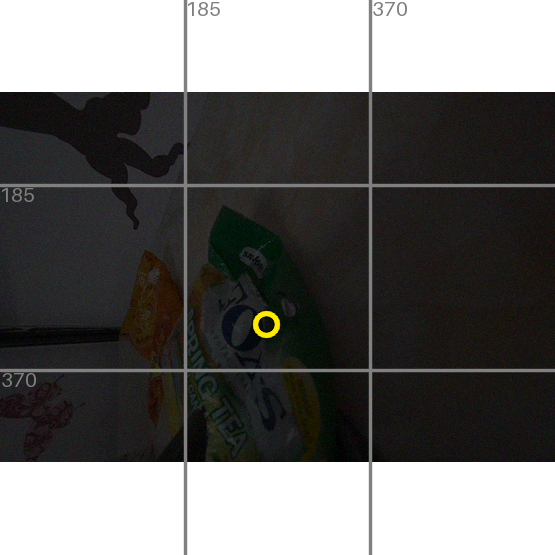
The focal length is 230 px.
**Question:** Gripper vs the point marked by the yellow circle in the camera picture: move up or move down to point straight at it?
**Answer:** Up.

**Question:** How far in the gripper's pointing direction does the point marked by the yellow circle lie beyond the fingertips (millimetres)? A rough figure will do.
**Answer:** Roughly 27 millimetres.

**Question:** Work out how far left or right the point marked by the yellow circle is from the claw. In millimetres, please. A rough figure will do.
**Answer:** Right: 2 millimetres.

